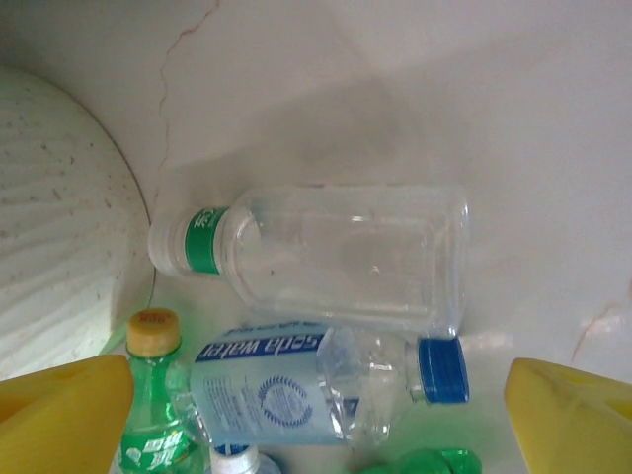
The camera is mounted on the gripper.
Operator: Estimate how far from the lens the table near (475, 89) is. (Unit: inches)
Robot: Approximately 6.9 in.
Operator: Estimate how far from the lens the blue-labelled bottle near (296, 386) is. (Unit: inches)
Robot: Approximately 7.4 in.
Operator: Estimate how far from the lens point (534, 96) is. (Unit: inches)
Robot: Approximately 6.7 in.
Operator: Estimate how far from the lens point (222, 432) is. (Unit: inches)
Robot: Approximately 8.4 in.
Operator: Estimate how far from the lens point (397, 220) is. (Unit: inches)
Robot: Approximately 5.7 in.
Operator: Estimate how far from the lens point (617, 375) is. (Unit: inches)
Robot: Approximately 7.7 in.
